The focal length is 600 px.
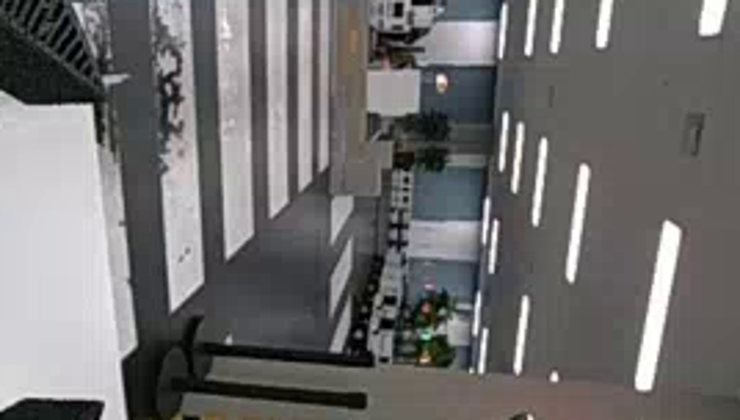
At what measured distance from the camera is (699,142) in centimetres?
381.2

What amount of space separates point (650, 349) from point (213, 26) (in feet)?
11.422

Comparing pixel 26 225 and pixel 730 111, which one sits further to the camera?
pixel 730 111

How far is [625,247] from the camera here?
4949mm

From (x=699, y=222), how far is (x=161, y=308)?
10.166 feet

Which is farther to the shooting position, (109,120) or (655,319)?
(655,319)

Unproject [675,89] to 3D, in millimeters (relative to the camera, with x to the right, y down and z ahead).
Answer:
(2031, -797, 4267)

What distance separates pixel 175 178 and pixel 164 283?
461 mm

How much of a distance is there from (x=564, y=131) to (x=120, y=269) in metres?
6.298

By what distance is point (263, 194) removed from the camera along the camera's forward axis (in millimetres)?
4001

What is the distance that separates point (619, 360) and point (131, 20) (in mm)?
4320

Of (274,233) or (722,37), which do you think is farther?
(274,233)

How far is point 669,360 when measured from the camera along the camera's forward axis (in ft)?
12.875

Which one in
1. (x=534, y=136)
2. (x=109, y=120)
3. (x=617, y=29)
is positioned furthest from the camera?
(x=534, y=136)

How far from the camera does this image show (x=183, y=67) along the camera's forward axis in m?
2.620

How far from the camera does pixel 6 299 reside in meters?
0.471

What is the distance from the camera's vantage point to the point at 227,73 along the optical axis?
3195 mm

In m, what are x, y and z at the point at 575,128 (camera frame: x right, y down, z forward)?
(2.251, -0.888, 6.929)

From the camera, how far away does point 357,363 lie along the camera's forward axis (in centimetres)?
282.6

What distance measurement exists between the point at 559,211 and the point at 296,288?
3.659m

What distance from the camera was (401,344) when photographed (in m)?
10.682

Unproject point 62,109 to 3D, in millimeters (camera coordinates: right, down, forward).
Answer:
(-288, -95, 542)

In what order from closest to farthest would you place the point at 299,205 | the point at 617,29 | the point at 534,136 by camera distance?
1. the point at 299,205
2. the point at 617,29
3. the point at 534,136
